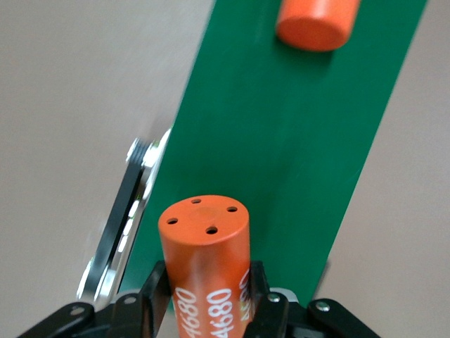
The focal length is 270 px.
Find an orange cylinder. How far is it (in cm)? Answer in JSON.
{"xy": [208, 264], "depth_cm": 12.7}
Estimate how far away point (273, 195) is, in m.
0.205
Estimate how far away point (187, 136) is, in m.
0.194
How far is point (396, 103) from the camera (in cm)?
28.5
